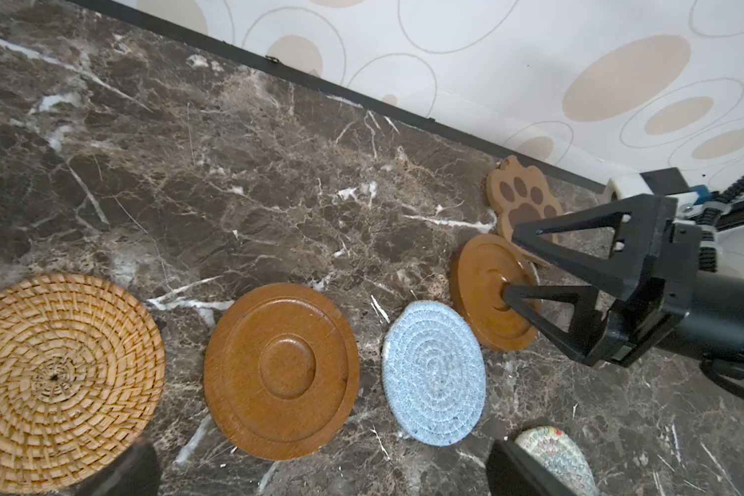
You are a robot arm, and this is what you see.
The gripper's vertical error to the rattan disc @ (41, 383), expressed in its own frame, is 4.5 centimeters down.
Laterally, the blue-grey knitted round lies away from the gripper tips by 9.2 centimeters to the right.
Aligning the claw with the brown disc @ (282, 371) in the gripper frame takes 2.7 centimeters to the left and 7.3 centimeters down.
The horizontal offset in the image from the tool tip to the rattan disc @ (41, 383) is 15.2 centimeters to the left.
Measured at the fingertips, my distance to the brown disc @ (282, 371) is 14.0 centimeters.
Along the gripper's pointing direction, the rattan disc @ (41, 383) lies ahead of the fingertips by 7.7 centimeters.
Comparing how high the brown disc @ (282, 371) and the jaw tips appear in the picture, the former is higher.
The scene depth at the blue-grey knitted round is 27.8 centimeters.
